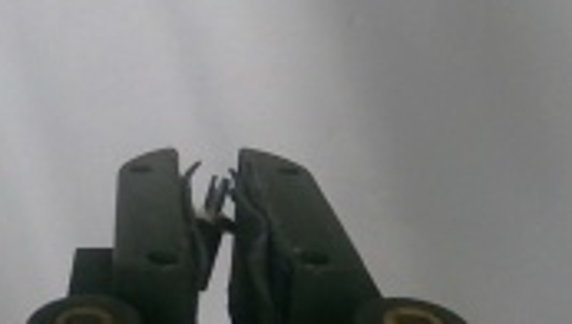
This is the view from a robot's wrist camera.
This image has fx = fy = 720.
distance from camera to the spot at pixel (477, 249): 9.6 in
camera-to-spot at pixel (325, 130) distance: 9.6 in
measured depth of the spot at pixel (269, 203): 3.9 in
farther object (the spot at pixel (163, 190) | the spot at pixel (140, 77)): the spot at pixel (140, 77)
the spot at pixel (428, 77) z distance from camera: 9.8 in
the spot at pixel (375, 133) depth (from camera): 9.7 in
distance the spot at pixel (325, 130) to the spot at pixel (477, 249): 2.4 in
